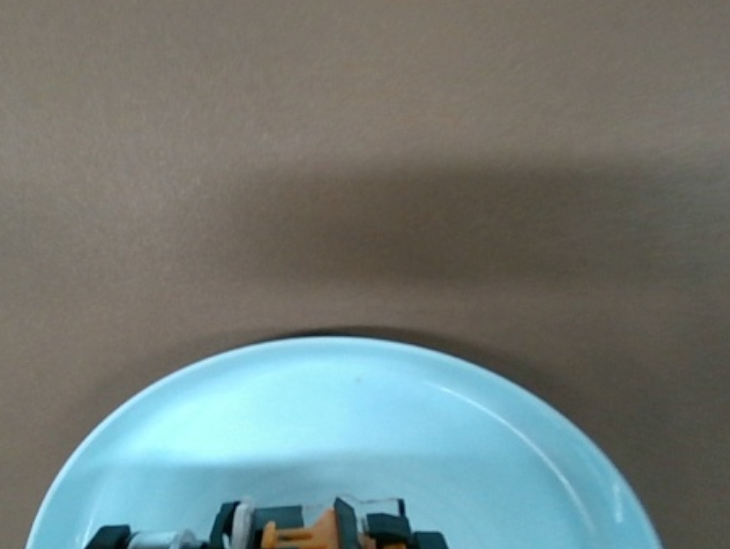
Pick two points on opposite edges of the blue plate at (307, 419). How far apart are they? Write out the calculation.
True span ≈ 15.5 cm
Edge pixels: (74, 453), (643, 511)
Span in the image = √((643 - 74)² + (511 - 453)²) = 572 px
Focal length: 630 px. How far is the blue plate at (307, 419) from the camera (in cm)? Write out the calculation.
Distance from the camera = focal length × true span / span in the image = 630 × 15.5 / 572 = 17.1 cm
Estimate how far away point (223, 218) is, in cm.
17.2
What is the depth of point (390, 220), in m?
0.169
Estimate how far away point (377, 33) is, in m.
0.159
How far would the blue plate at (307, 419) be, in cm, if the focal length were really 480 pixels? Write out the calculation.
Distance from the camera = focal length × true span / span in the image = 480 × 15.5 / 572 = 13.0 cm
